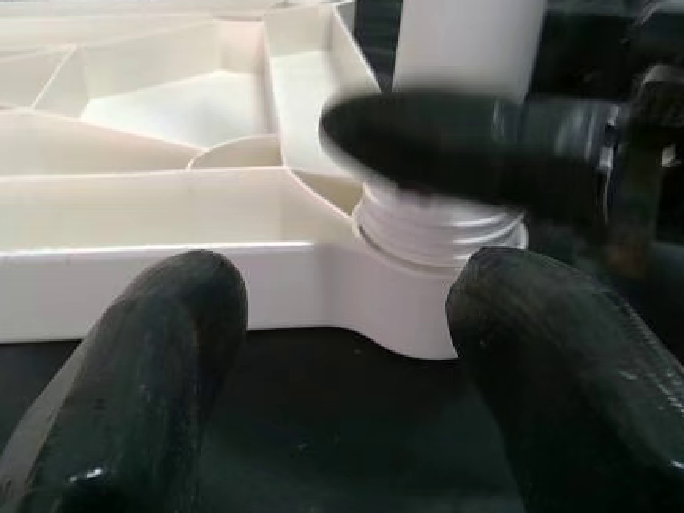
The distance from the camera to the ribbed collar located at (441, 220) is 161 millimeters.
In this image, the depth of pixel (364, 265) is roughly 184 millimeters.
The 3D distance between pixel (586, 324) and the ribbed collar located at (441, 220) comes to 92 millimeters.
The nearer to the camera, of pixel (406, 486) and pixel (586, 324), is pixel (586, 324).
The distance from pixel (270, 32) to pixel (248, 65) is 22 millimeters.
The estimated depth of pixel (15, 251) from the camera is 176 millimeters.
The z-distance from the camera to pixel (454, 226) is 161 millimeters.
